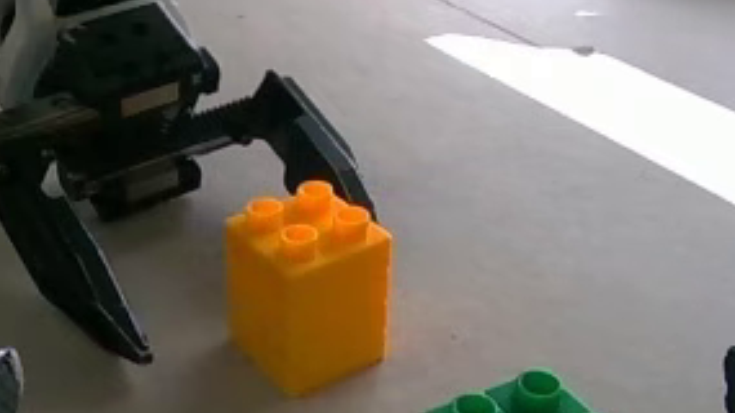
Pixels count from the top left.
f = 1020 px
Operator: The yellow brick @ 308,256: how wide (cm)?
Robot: 4.2 cm
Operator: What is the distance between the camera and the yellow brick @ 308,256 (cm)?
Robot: 24.8 cm
